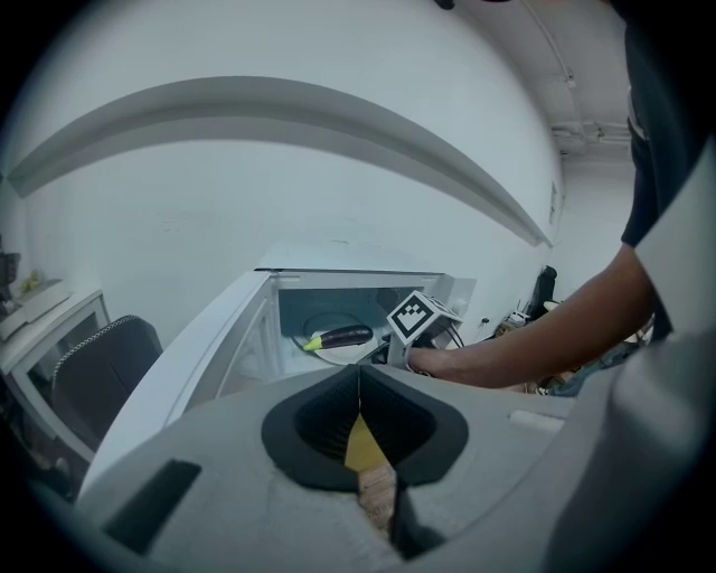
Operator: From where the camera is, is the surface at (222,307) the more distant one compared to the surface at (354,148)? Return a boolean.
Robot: false
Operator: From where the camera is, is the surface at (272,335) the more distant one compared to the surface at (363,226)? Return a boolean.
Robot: false
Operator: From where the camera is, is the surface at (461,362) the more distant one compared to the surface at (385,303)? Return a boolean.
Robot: false
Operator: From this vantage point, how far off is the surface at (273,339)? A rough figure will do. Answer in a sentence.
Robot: I'd say 23 centimeters.
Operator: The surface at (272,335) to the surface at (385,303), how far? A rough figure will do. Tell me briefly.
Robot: 33 centimeters
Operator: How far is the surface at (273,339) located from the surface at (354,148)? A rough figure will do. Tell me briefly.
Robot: About 70 centimeters, straight-line.
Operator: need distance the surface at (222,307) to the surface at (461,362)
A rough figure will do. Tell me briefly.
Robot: Straight line: 26 centimeters.
